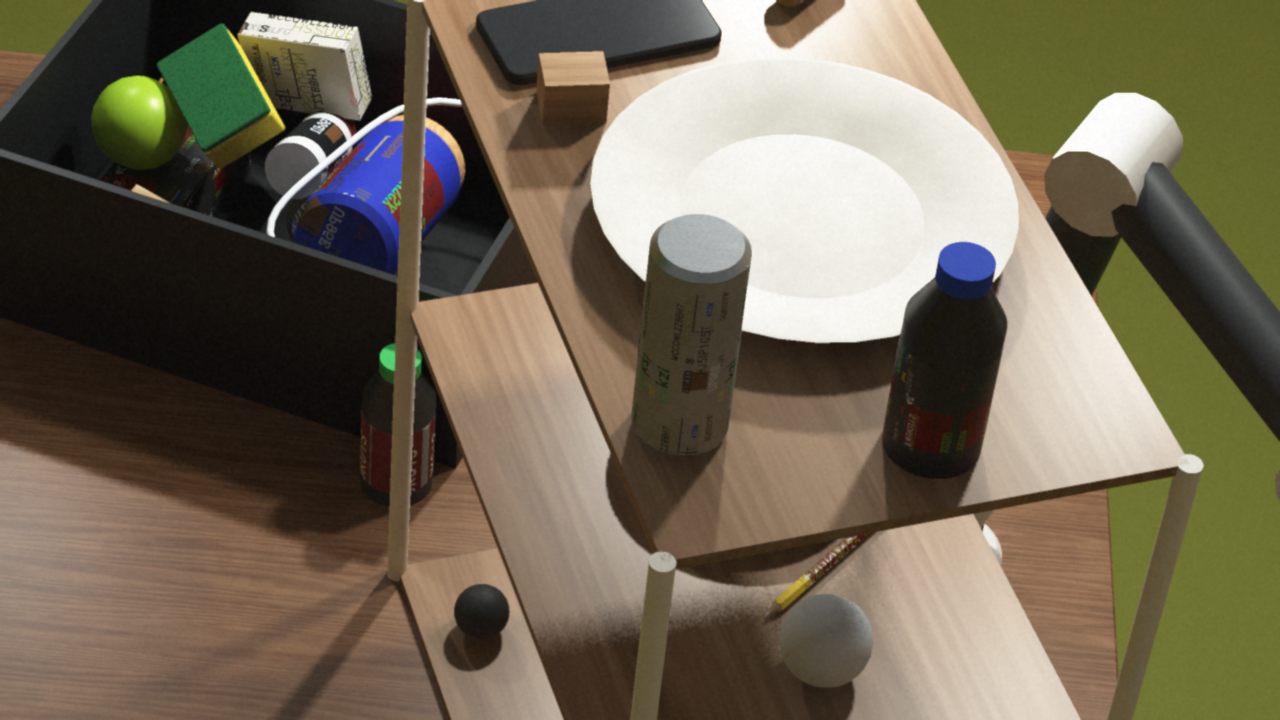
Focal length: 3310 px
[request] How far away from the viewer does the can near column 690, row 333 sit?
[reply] The can near column 690, row 333 sits about 1.71m away.
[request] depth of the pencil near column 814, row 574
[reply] 2.07m.
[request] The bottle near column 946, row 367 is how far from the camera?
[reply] 1.72m, roughly.
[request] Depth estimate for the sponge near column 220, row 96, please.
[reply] Roughly 2.54m from the viewpoint.
